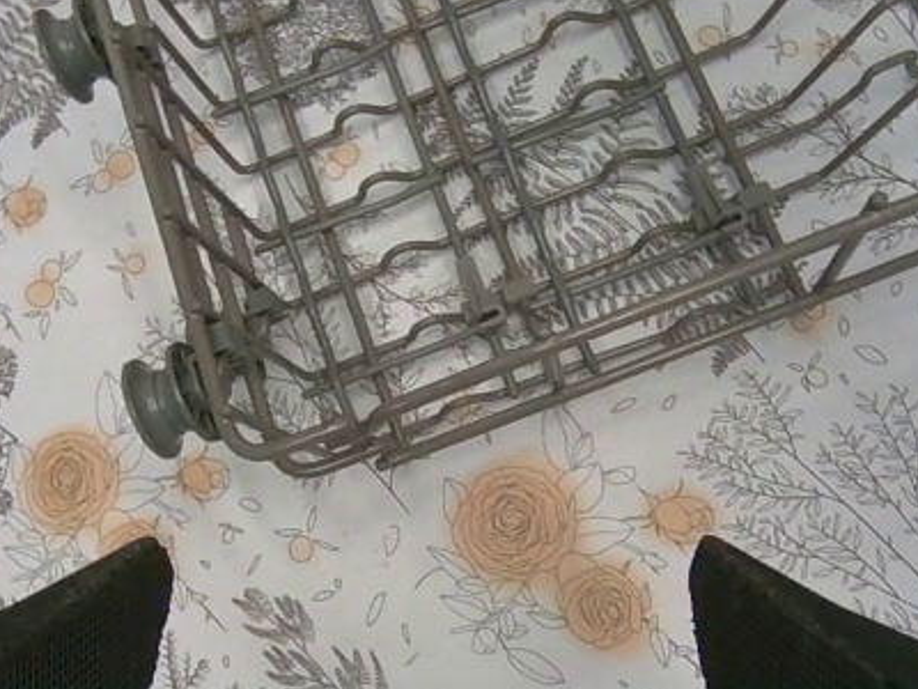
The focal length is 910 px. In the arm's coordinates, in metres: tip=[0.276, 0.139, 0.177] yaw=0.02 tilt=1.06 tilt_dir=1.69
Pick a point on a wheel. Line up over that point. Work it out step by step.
Wheel: pixel (69, 42)
Where the gripper would land: (518, 581)
Gap right in the picture ≈ -0.124 m
Gap up in the picture ≈ 0.159 m
Picture right, in the arm's axes = (cos(yaw), sin(yaw)) = (cos(0.02), sin(0.02)) = (1.000, 0.020)
Picture up, in the arm's axes = (-sin(yaw), cos(yaw)) = (-0.020, 1.000)
Move = gap right × picture right + gap up × picture up = -0.124 × (1.000, 0.020) + 0.159 × (-0.020, 1.000) = (-0.127, 0.157) m
New position = tip + move = (0.276, 0.139) + (-0.127, 0.157) = (0.149, 0.296) m
Length of the move = √((-0.127)² + 0.157²) = 0.202 m
Lined up before the move (within 0.02 m)? 0.202 ≥ 0.02, so no
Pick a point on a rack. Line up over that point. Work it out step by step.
Rack: pixel (496, 145)
Where the gripper would land: (518, 581)
Gap right in the picture ≈ -0.003 m
Gap up in the picture ≈ 0.150 m
Picture right, in the arm's axes = (cos(yaw), sin(yaw)) = (cos(0.02), sin(0.02)) = (1.000, 0.020)
Picture up, in the arm's axes = (-sin(yaw), cos(yaw)) = (-0.020, 1.000)
Move = gap right × picture right + gap up × picture up = -0.003 × (1.000, 0.020) + 0.150 × (-0.020, 1.000) = (-0.006, 0.150) m
New position = tip + move = (0.276, 0.139) + (-0.006, 0.150) = (0.270, 0.289) m
Length of the move = √((-0.006)² + 0.150²) = 0.150 m
Lined up before the move (within 0.02 m)? 0.150 ≥ 0.02, so no
